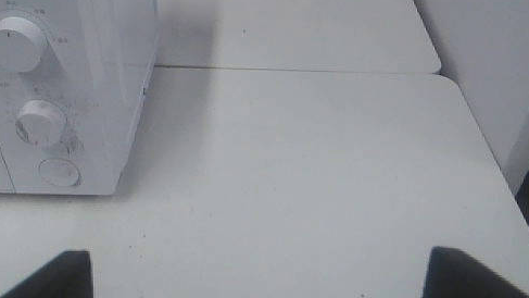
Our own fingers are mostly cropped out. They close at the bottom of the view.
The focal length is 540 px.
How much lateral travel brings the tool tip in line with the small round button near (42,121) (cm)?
16.6 to the left
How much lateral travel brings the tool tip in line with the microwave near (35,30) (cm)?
15.5 to the left
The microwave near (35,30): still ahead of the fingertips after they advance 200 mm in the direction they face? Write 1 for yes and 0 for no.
1
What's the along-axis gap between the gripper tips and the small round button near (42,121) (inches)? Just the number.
12.4
